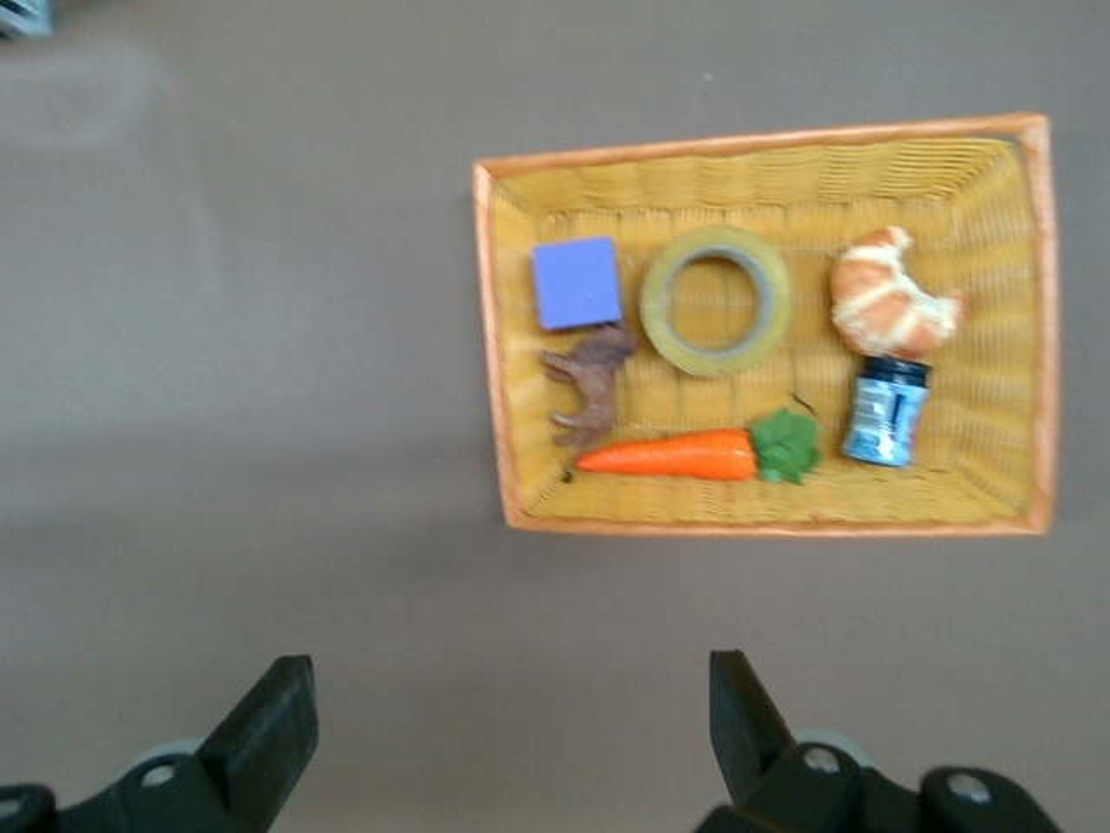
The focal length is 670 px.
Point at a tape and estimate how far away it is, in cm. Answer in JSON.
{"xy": [734, 243], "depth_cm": 49.0}
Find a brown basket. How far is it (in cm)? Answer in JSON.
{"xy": [965, 183], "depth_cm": 48.4}
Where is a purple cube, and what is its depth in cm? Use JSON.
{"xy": [576, 269], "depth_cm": 49.3}
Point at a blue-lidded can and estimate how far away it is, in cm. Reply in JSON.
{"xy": [892, 386], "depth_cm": 48.8}
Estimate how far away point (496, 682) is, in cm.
60.6
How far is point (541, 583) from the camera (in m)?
0.59
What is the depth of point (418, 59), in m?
0.57
